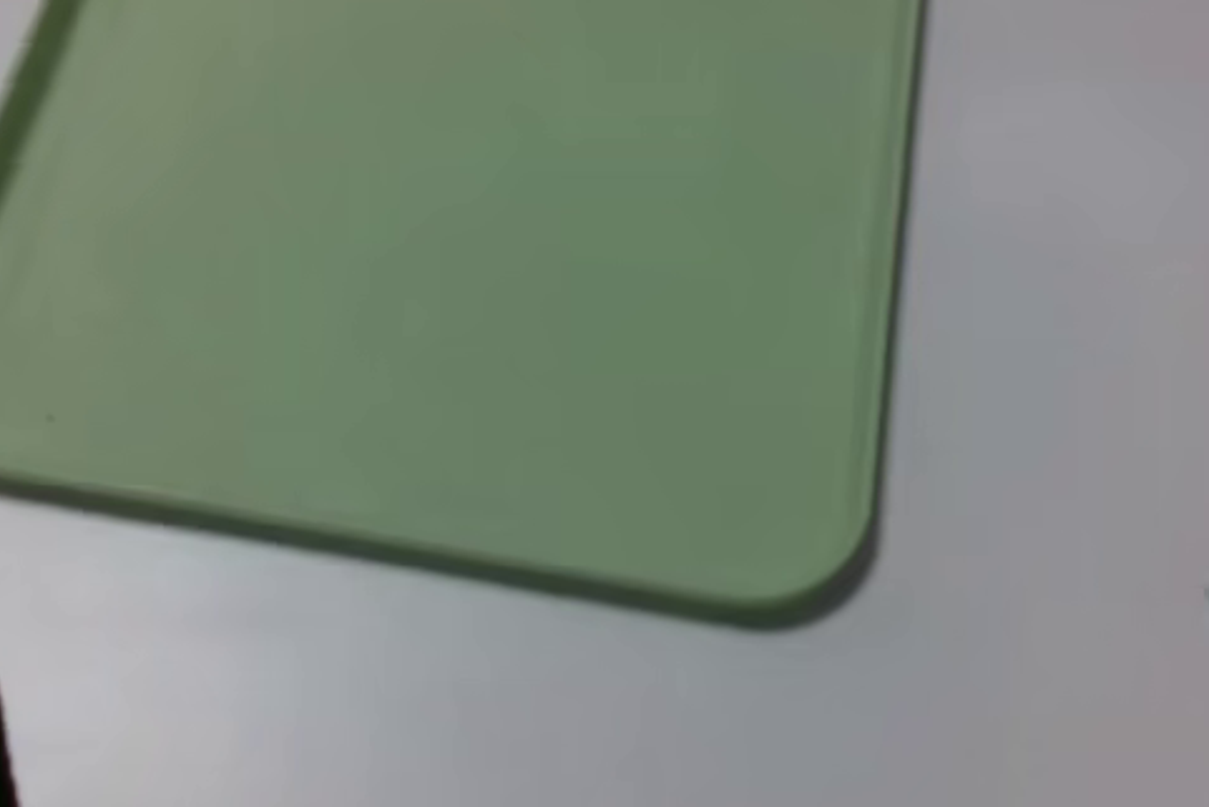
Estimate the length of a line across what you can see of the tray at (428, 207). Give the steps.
Real size ≈ 26.4 cm
Edge pixels: (0, 111), (901, 196)
Size in the image = √((901 − 0)² + (196 − 111)²) = 905 px
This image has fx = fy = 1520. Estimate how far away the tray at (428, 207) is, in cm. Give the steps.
Depth = focal length × real size ÷ size in the image = 1520 × 26.4 ÷ 905 = 44.3 cm
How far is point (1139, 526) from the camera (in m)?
0.411
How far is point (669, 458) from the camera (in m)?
0.409
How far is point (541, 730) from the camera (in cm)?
37.7
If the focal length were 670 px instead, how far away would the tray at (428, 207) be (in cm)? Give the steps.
Depth = focal length × real size ÷ size in the image = 670 × 26.4 ÷ 905 = 19.5 cm
